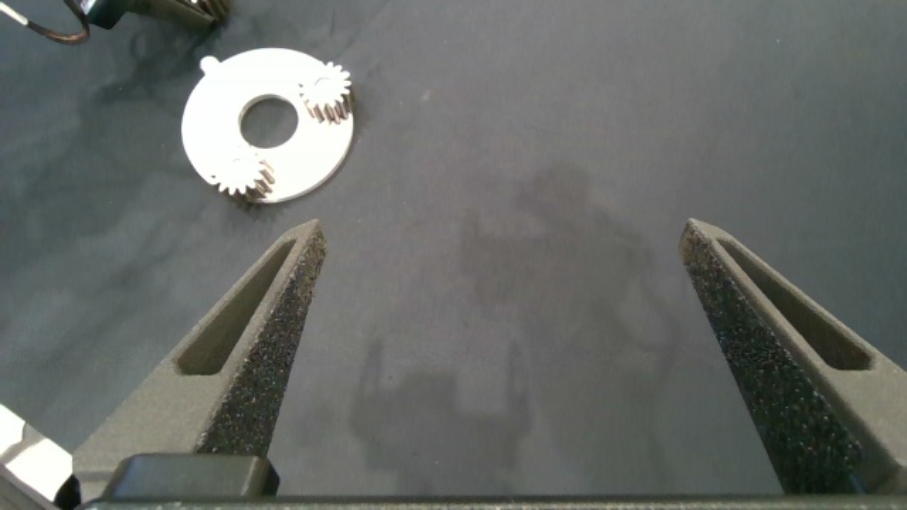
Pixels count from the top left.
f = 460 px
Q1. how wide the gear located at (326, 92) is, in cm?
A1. 4.2cm

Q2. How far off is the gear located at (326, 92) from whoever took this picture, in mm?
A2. 372mm

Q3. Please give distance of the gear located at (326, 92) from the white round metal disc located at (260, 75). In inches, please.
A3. 2.6in

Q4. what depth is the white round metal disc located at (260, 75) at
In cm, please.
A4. 38.8cm

